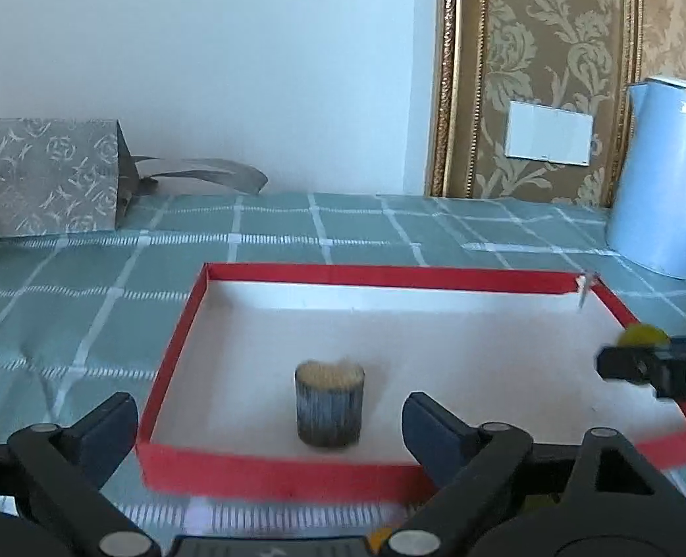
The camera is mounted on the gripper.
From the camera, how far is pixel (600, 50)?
Estimated at 69.7 cm.

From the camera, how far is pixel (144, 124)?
Estimated at 70.8 cm.

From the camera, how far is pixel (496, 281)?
Estimated at 37.8 cm.

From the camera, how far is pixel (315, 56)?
Estimated at 71.6 cm.

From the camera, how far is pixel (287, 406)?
Estimated at 27.0 cm.

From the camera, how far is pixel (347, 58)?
Estimated at 72.7 cm.

